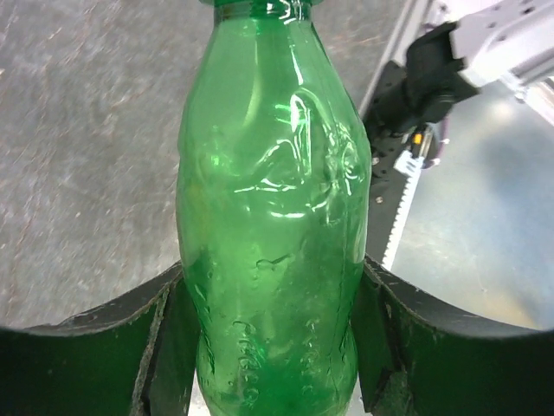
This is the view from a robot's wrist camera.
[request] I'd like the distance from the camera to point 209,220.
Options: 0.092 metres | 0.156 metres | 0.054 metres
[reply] 0.092 metres
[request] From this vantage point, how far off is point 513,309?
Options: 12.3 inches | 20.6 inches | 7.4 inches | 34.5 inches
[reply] 20.6 inches
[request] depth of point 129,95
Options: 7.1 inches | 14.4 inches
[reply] 14.4 inches
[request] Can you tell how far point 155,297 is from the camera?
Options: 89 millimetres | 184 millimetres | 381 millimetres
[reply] 89 millimetres
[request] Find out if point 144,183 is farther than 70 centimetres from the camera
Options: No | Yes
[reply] No
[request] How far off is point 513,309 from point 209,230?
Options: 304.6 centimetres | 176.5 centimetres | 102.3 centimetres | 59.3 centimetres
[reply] 59.3 centimetres
